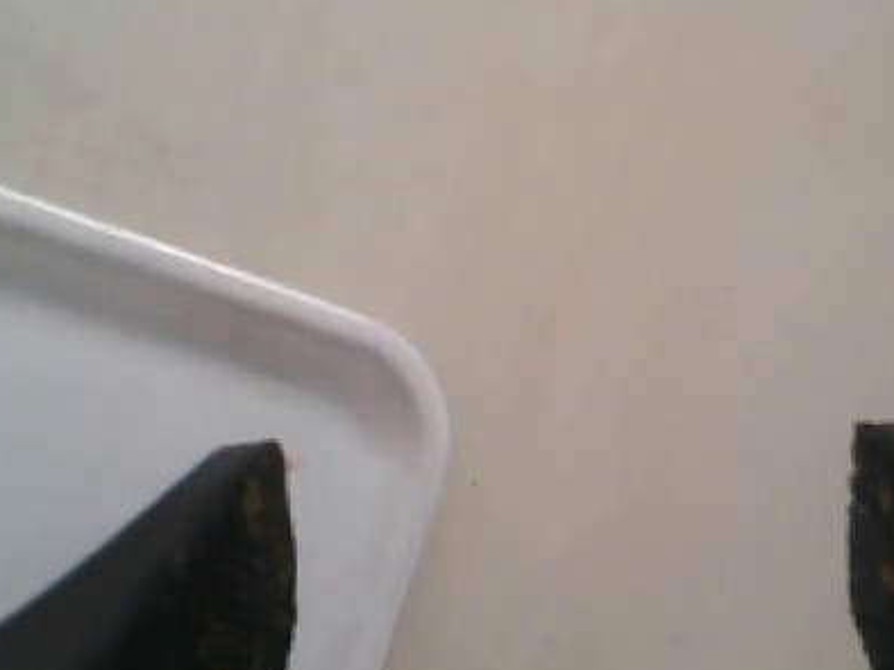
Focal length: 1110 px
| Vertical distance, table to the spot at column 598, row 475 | 0.0 centimeters. |
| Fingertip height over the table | 15.5 centimeters. |
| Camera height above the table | 26.9 centimeters. |
